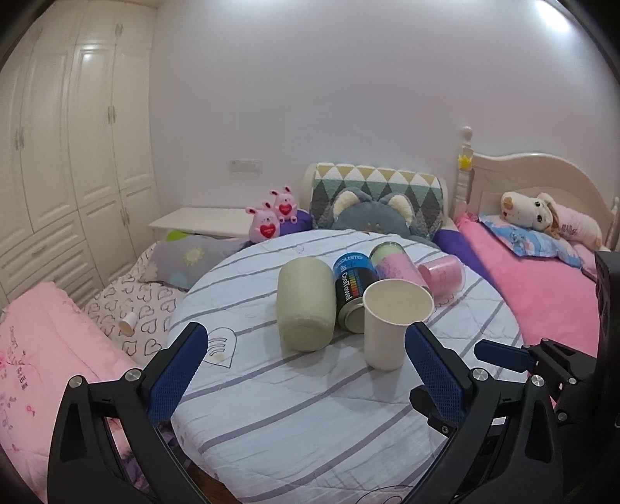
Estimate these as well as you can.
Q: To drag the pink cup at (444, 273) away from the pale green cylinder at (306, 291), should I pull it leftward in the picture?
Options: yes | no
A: no
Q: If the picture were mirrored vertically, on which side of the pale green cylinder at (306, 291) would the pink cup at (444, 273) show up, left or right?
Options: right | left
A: right
